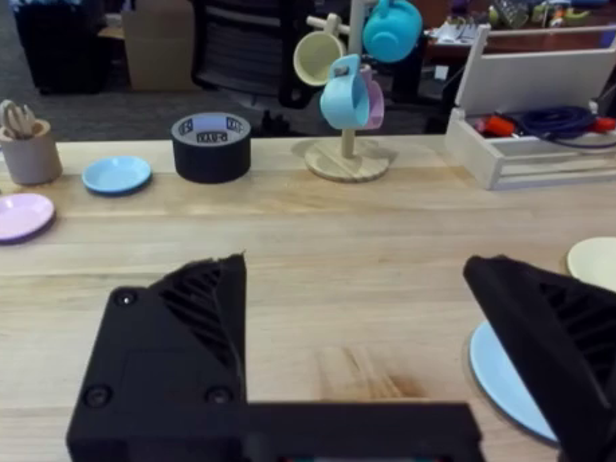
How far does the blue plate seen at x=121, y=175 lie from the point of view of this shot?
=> 23.0 inches
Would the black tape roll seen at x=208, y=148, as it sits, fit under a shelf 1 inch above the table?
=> no
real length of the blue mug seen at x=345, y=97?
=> 2.9 inches
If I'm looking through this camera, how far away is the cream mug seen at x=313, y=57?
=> 21.3 inches
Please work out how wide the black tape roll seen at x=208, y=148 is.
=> 3.5 inches
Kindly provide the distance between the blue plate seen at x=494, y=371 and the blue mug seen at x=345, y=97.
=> 11.5 inches
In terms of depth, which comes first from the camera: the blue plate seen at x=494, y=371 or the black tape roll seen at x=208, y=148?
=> the blue plate
